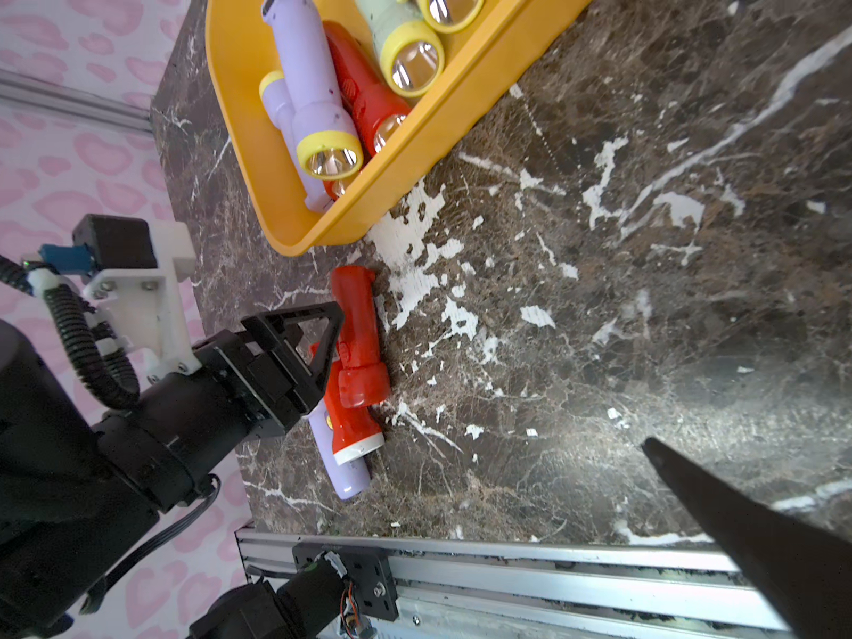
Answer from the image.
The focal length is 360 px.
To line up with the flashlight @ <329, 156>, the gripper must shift left.
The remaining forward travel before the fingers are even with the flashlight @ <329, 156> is 24.8 centimeters.
